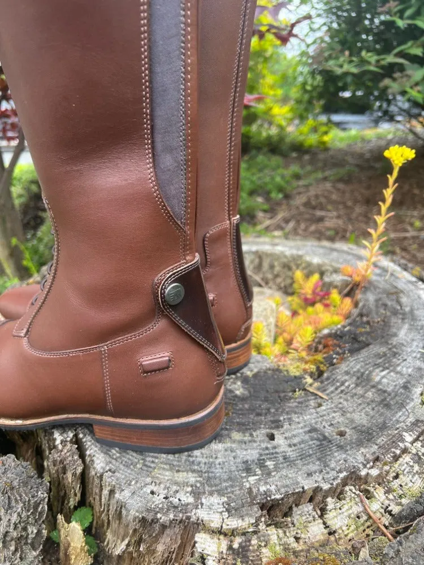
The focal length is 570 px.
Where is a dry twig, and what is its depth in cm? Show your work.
Position in the image: (375, 517)
Edges: (358, 493), (392, 540)
Span in the image = sqrt((392 - 358)^2 + (540 - 493)^2) = 58 px
Physical span: about 3.2 cm
Depth = focal length * physical span / span in the image = 570 * 3.2 / 58 = 31.4 cm
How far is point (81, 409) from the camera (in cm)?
33.7
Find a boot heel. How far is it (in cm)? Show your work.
Position in the image: (164, 431)
Edges: (97, 439), (221, 425)
Span in the image = sqrt((221 - 97)^2 + (439 - 425)^2) = 125 px
Physical span: about 7.4 cm
Depth = focal length * physical span / span in the image = 570 * 7.4 / 125 = 33.7 cm
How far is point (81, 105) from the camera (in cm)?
27.7
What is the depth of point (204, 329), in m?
0.327
